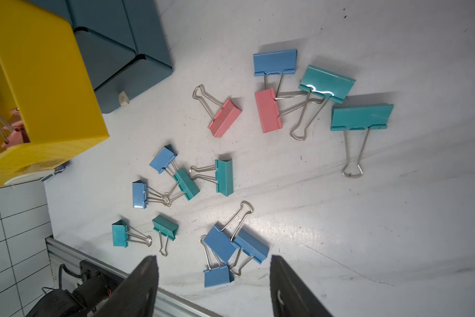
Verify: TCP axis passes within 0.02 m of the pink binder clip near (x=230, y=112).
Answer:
No
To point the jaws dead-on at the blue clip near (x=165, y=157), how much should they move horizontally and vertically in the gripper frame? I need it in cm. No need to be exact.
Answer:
9 cm left and 5 cm down
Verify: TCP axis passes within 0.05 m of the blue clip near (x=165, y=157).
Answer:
No
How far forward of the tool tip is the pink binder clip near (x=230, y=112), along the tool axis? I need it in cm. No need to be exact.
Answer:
20 cm
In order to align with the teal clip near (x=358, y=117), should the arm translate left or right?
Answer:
Right
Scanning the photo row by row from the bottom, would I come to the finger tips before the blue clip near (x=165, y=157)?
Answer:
Yes
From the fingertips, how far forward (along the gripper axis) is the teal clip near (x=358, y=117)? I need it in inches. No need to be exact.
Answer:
5 in
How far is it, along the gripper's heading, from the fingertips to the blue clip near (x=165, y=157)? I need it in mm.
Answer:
229 mm
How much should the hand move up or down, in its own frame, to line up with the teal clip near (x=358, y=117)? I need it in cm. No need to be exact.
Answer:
4 cm up
